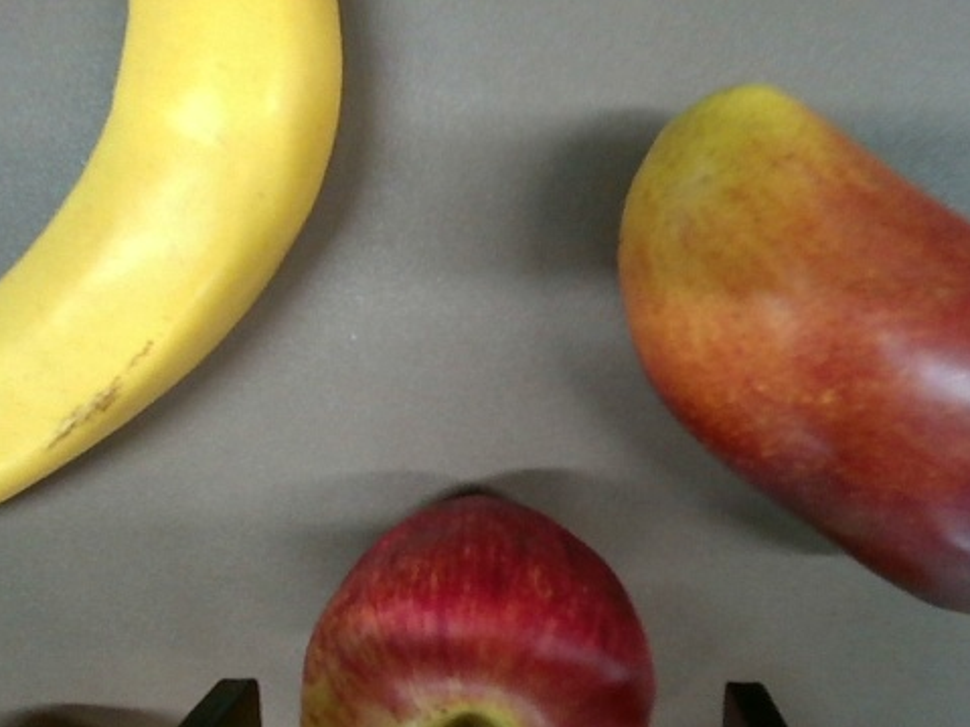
Relative to the banana, is the apple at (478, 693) up or down in the image? Answer: Down.
If the robot picked up the banana, which horizontal direction would it need to carry it to reach the apple? Answer: Right.
